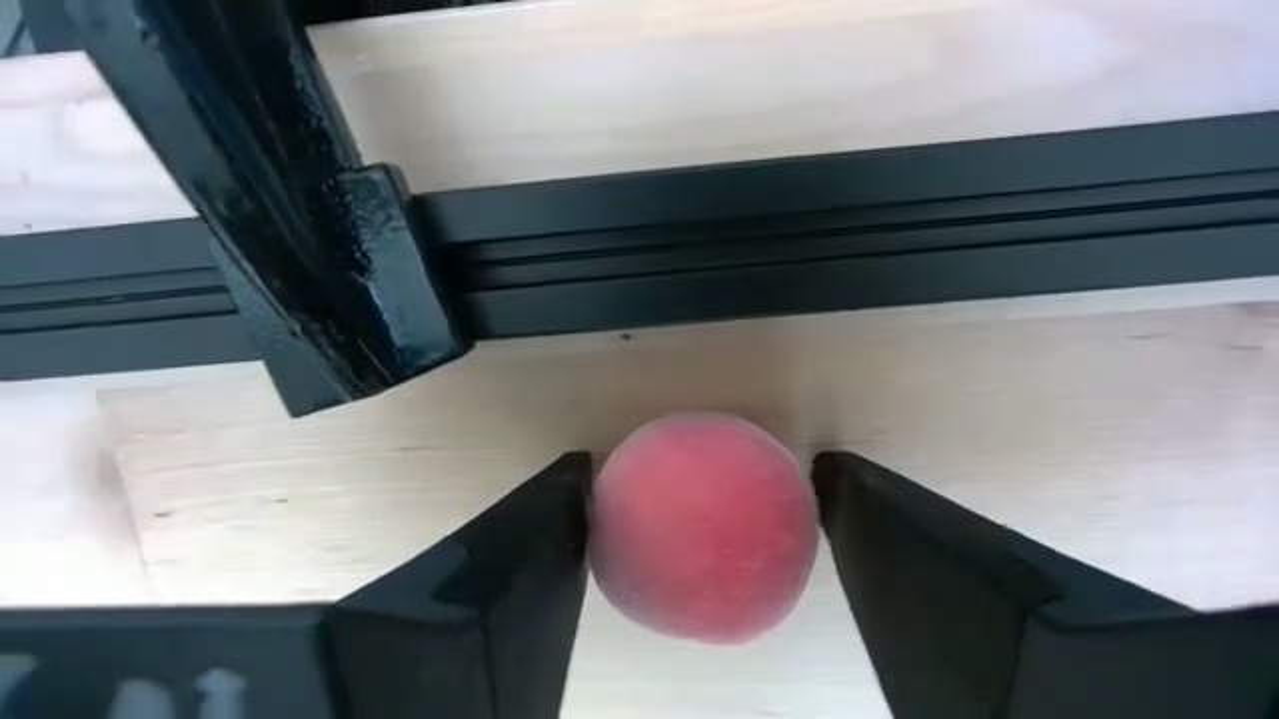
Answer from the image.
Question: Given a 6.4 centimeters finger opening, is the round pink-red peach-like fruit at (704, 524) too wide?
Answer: nope

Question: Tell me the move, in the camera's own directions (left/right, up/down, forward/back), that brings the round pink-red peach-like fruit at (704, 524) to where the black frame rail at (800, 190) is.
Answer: 1.4 centimeters right, then 4.6 centimeters up, then 0.4 centimeters forward

